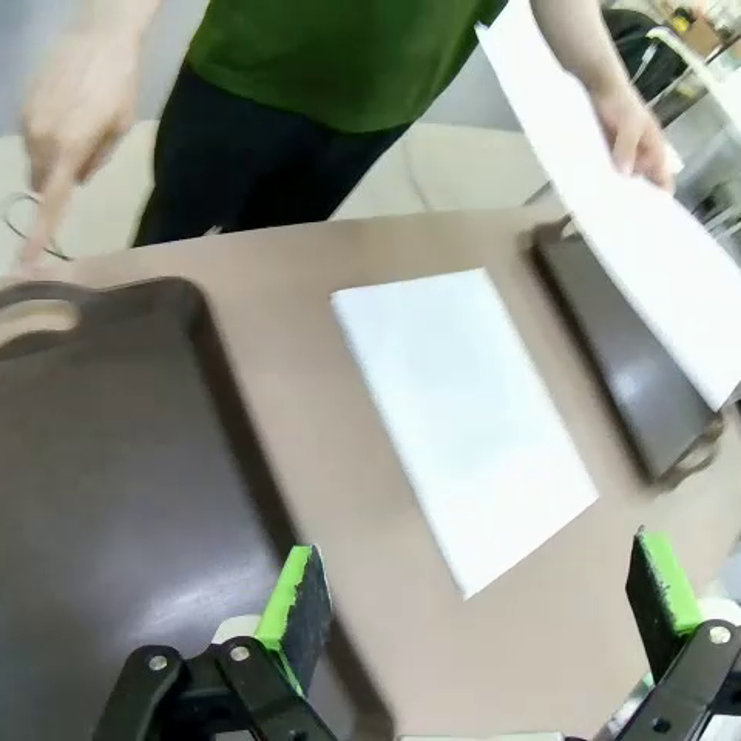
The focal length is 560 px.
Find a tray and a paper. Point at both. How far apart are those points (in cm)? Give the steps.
Tray: at (122, 516), depth ≈ 32.2 cm
Paper: at (473, 423), depth ≈ 54.7 cm
Difference across the image ≈ 24.7 cm
Depth difference = 54.7 − 32.2 = 22.5 cm
Distance = √(difference across the image² + depth difference²) = √(24.7² + 22.5²) = 33.4 cm
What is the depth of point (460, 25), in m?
0.54
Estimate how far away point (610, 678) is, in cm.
52.2
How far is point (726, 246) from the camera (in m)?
3.88
